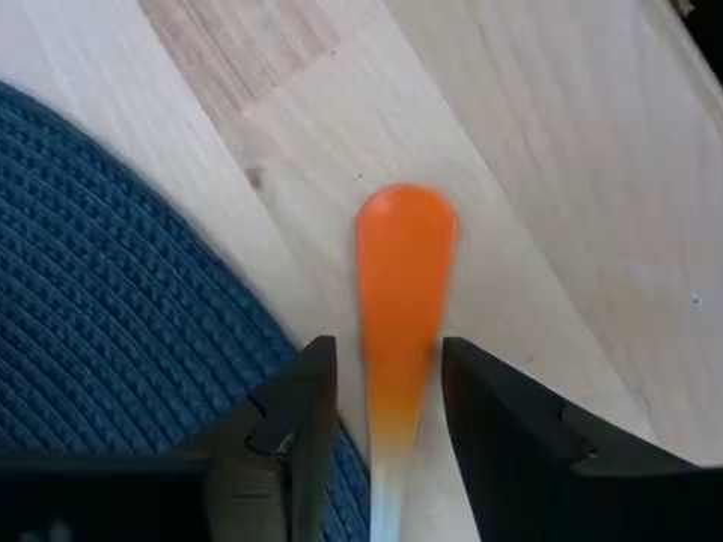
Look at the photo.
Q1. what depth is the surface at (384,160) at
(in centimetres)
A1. 11.9 cm.

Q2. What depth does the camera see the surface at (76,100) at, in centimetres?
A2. 11.9 cm.

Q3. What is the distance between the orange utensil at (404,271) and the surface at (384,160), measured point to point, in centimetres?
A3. 2.7 cm.

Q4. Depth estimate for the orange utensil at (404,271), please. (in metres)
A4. 0.117 m.

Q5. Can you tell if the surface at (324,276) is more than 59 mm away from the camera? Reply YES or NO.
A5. YES.

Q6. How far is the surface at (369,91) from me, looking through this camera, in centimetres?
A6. 11.7 cm.

